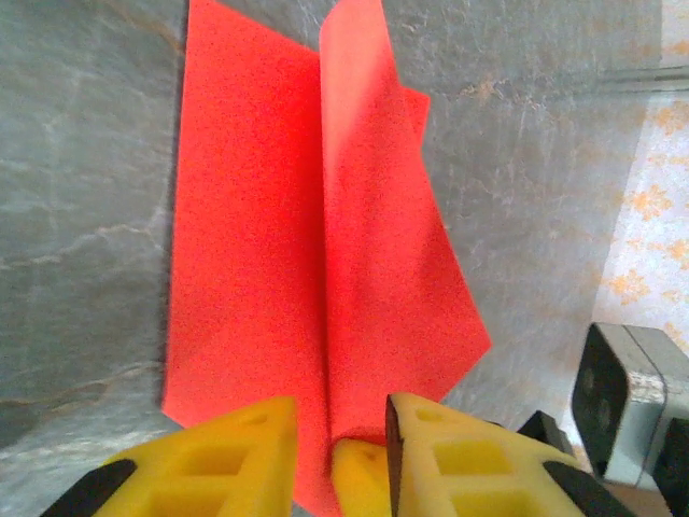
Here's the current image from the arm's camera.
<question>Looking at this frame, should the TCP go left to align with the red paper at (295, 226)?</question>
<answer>Yes</answer>
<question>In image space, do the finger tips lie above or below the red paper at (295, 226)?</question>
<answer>Below</answer>
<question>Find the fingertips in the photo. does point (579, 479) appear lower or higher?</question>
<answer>Lower</answer>
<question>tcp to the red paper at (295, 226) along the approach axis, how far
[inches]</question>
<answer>2 in</answer>
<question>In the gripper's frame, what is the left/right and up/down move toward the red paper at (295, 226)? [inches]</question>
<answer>Left by 1 in, up by 1 in</answer>
